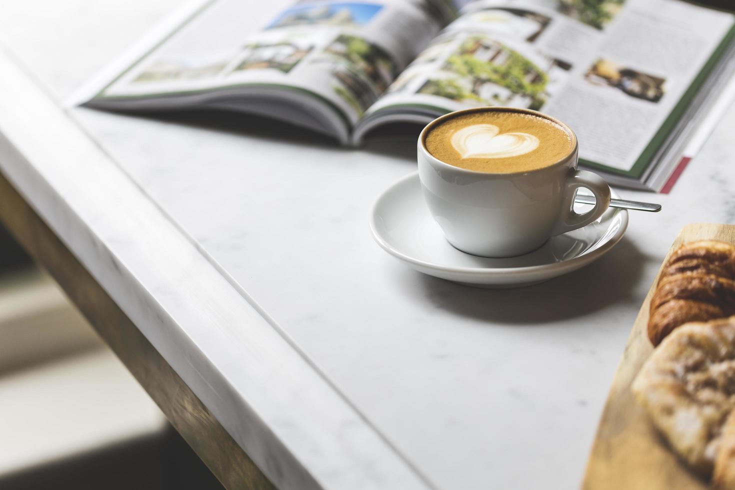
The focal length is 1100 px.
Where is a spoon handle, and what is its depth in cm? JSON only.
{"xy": [621, 203], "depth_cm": 66.9}
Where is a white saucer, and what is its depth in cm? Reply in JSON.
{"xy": [461, 267], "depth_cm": 62.4}
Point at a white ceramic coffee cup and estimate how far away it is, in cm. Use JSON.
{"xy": [506, 198], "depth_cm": 62.4}
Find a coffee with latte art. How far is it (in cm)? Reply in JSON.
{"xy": [499, 142], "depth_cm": 65.5}
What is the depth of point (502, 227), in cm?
63.5
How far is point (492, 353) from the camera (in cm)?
60.3
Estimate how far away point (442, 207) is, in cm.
64.6
